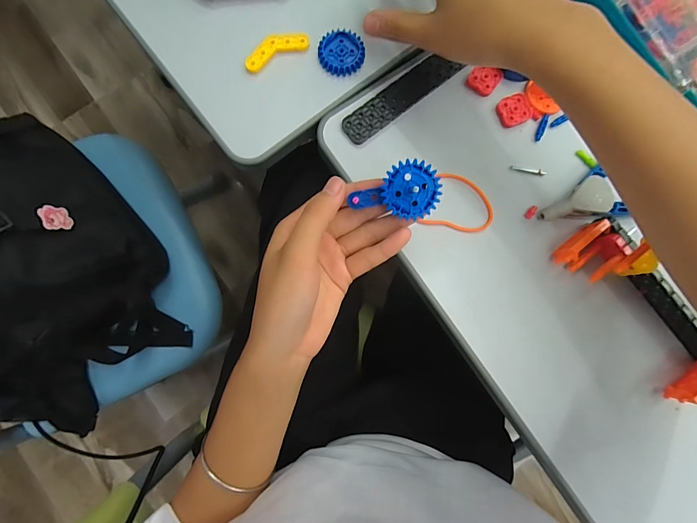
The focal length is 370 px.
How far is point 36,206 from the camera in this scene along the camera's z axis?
420 millimetres

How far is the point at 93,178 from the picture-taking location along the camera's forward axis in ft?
1.67

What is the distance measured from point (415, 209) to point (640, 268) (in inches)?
7.48

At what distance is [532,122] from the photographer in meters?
0.32

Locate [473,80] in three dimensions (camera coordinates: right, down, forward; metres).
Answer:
(0.108, -0.157, 0.320)

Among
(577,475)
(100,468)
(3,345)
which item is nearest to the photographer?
(577,475)

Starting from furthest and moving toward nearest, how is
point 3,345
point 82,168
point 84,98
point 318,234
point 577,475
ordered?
point 84,98, point 82,168, point 3,345, point 577,475, point 318,234

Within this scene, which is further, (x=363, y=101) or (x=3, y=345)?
(x=3, y=345)

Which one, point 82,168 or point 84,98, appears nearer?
point 82,168

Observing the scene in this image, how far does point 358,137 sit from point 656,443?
0.35 m

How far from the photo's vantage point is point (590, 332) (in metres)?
0.30

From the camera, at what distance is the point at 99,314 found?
1.510 feet

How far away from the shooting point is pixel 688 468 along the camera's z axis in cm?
28.8

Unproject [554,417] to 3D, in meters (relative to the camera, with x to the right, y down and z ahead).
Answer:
(0.167, 0.126, 0.293)

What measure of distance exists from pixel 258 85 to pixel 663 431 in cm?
44.6

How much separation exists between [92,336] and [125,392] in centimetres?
14.1

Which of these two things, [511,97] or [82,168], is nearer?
[511,97]

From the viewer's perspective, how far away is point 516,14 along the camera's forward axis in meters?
0.22

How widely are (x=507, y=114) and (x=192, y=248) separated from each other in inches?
19.67

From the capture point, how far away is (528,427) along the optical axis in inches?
11.46

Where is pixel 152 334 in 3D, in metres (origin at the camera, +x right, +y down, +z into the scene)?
(-0.299, 0.111, 0.562)

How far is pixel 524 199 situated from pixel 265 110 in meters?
0.23

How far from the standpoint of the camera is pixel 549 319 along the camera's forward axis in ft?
0.99
